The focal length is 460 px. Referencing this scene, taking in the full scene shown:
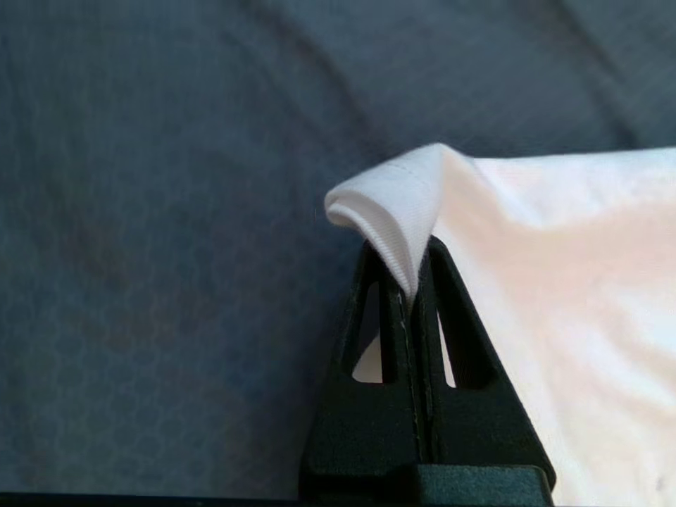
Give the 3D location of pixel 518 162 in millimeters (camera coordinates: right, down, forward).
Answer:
(65, -33, 162)

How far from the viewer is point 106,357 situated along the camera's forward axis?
0.439 ft

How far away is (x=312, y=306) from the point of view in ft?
0.49

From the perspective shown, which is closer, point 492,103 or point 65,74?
point 65,74

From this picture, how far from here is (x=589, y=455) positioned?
165 millimetres

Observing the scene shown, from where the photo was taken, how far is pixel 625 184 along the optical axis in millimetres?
166

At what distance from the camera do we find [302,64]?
0.15 metres

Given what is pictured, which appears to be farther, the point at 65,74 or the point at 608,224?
the point at 608,224

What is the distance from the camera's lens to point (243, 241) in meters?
0.14

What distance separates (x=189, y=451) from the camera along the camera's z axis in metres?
0.14

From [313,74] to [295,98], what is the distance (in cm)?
1.0

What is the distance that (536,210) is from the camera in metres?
0.16

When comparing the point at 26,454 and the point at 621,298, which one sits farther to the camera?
the point at 621,298

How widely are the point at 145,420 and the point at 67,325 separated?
0.04 metres

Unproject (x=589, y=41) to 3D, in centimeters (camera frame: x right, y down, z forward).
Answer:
(10.9, -9.2, 19.3)

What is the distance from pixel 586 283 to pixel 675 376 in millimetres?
55

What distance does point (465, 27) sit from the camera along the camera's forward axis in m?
0.17

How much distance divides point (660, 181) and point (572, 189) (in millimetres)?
38

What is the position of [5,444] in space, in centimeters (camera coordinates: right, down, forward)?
(-8.9, 5.1, 12.6)

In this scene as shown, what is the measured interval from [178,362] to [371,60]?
118mm

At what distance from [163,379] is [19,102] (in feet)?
0.28
